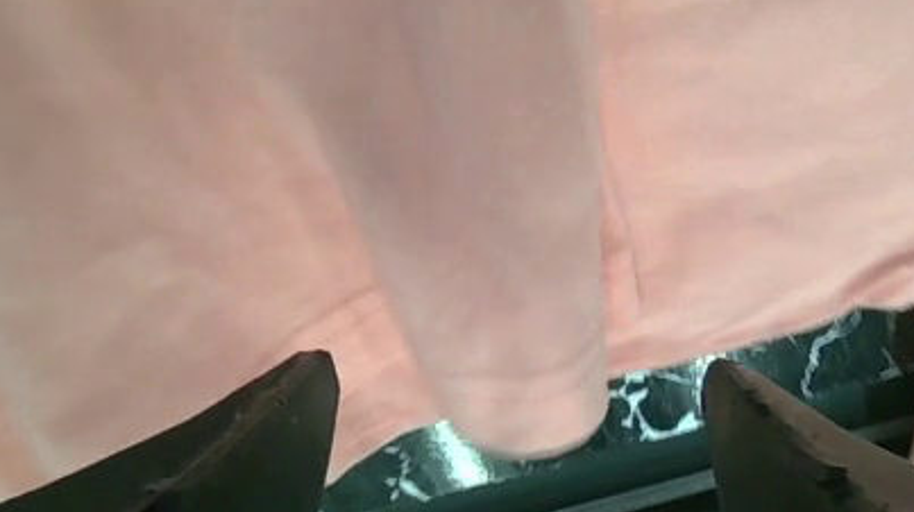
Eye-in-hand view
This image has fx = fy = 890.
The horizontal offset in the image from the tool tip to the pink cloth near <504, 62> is 0.2 inches left.
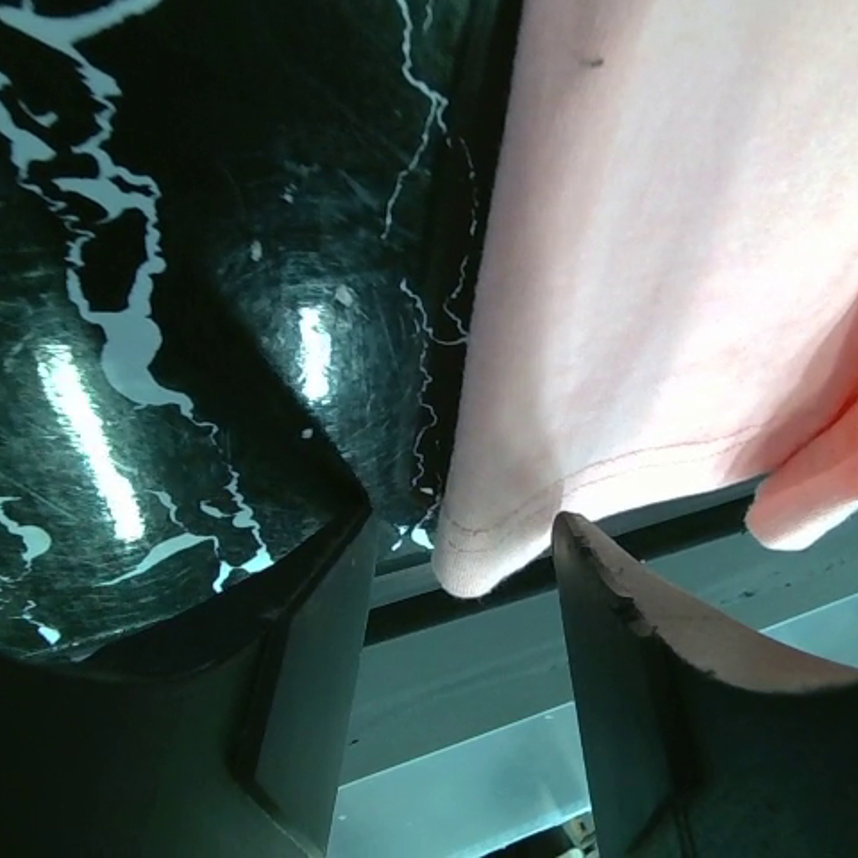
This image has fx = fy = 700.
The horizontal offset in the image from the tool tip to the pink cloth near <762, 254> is 2.1 inches right.
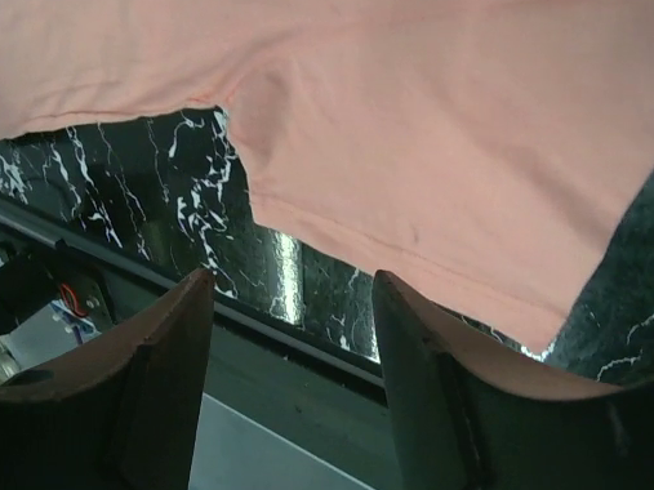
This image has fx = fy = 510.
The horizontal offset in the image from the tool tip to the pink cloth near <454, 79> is 2.6 inches right.
